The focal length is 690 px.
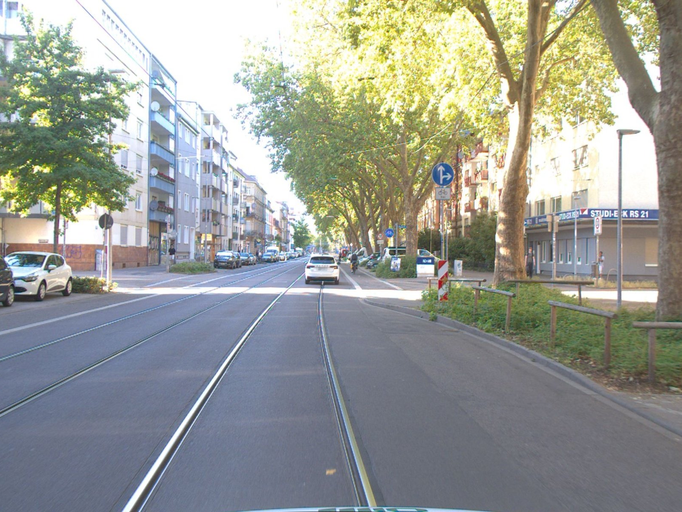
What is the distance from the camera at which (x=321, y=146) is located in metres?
49.4

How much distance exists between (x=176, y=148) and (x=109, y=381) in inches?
2492

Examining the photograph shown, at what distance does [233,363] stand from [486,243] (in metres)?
50.7

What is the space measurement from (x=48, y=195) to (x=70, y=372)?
69.5ft

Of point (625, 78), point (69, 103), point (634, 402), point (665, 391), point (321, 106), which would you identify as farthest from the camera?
point (321, 106)

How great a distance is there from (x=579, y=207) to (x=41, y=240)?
3398 centimetres

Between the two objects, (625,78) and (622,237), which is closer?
(625,78)

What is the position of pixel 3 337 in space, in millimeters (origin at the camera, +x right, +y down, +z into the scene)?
(-6147, 1414, 12508)

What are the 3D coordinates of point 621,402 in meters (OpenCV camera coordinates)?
(3.15, 1.56, 7.75)

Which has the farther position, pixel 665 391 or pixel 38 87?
pixel 38 87

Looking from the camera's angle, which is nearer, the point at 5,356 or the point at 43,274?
the point at 5,356

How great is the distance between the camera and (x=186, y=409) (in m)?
6.76

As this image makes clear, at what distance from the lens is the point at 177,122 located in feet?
226

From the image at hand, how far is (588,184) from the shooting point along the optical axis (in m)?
44.5

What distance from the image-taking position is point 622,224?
18.5m

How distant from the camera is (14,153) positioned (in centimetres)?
2594

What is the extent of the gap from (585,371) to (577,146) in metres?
40.2

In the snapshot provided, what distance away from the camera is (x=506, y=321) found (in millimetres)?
14224

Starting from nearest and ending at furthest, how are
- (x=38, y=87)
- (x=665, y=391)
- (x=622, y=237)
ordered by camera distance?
(x=665, y=391) < (x=622, y=237) < (x=38, y=87)

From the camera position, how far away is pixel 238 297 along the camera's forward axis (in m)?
23.7

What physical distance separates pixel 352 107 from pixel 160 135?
89.7ft

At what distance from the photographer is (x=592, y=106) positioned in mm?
28265

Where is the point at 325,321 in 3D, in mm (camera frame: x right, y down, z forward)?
(-360, 1411, 15561)
